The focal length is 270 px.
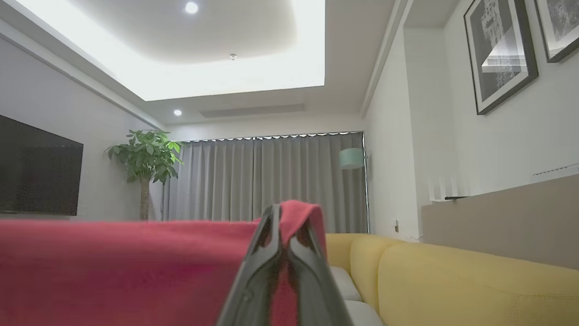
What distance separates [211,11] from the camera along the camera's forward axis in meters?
2.323

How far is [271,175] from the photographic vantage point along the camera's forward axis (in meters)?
3.795

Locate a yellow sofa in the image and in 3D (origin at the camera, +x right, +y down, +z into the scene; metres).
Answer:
[480, 302], at (0.384, 0.279, 0.520)

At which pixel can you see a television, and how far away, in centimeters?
(0, 163), 182.4 centimeters

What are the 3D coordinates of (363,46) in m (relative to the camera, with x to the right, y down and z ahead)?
(0.646, -1.018, 2.519)

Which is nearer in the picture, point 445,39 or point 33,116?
point 445,39

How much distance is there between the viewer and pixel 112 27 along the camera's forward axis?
8.090ft

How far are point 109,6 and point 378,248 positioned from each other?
275.4cm

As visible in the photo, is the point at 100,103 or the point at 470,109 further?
the point at 100,103

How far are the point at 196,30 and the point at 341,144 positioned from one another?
2.196m

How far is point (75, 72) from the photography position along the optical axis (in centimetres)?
261.1

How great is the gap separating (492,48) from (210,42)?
2266 millimetres

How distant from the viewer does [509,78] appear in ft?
3.992

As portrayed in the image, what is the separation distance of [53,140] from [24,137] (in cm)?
25.2

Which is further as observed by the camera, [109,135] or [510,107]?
[109,135]

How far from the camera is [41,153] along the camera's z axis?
2155 millimetres

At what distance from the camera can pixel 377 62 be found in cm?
260.9

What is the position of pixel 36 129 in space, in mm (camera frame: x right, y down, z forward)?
(-2063, -283, 2143)

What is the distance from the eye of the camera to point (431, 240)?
1530 mm
